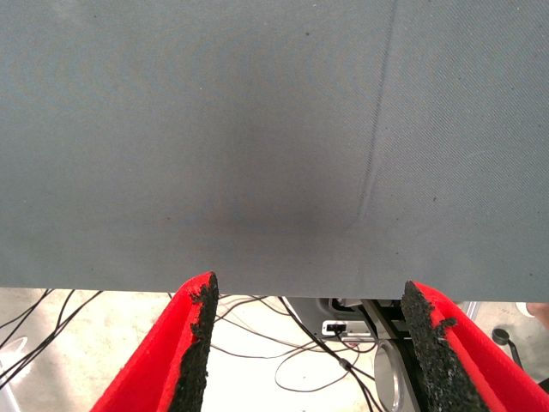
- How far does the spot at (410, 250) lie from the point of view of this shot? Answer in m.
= 0.237
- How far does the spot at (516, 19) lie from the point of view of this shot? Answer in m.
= 0.176
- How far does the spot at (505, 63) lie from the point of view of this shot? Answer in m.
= 0.185
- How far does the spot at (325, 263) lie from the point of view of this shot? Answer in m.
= 0.240
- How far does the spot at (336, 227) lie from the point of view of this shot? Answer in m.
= 0.228
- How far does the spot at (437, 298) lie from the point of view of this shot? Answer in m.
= 0.084
